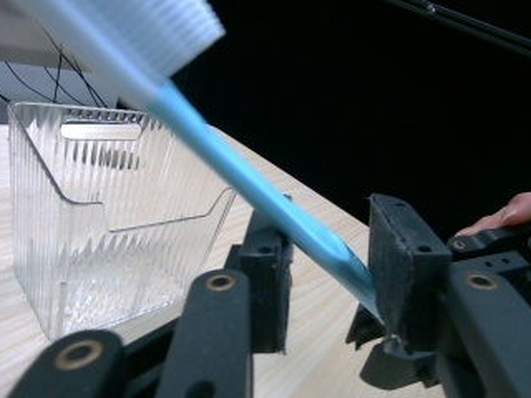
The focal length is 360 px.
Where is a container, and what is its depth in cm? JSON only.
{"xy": [121, 201], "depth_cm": 28.1}
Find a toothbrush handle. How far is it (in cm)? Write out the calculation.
Pixel: (316, 239)
Edges: (159, 96), (375, 295)
Size in pixels = √((375 - 159)² + (295 - 96)²) = 294 px
Real size ≈ 7.2 cm
Distance = focal length · real size / size in pixels = 360 · 7.2 / 294 = 8.8 cm
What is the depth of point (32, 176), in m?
0.181
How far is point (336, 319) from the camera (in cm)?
32.8
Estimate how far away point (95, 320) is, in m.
0.221
